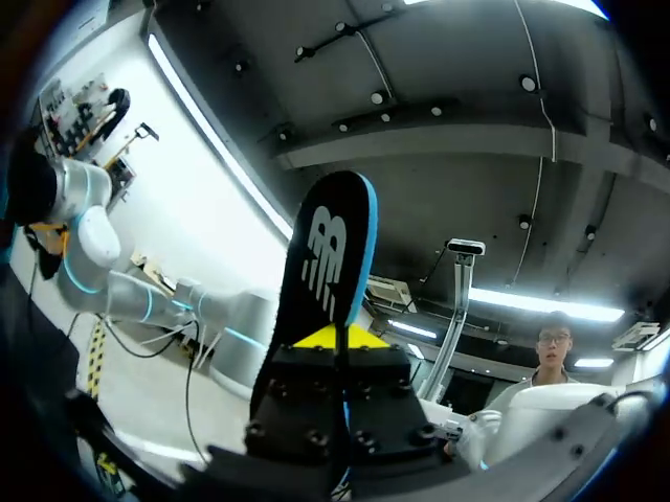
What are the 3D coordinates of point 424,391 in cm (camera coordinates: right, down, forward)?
(24.6, 42.5, 50.5)

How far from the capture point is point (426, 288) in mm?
3948

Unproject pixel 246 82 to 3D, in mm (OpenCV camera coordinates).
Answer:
(-1360, -2390, 2335)

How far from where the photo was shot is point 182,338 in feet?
8.142

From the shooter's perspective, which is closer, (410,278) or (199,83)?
(199,83)

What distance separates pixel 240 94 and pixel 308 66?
126.1 centimetres

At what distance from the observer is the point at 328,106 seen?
84.92 inches

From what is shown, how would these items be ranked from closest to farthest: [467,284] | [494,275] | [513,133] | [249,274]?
[467,284] → [513,133] → [494,275] → [249,274]

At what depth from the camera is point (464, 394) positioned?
14.108 feet

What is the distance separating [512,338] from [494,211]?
288.7 centimetres

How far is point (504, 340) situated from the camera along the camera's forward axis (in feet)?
10.314

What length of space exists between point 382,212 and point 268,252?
6.384 ft

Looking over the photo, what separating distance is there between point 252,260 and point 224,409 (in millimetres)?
2275

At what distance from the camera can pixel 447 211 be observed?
95.43 inches

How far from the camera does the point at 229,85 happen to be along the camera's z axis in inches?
87.71

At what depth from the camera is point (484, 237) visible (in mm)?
2331

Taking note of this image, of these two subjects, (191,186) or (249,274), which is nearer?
(191,186)
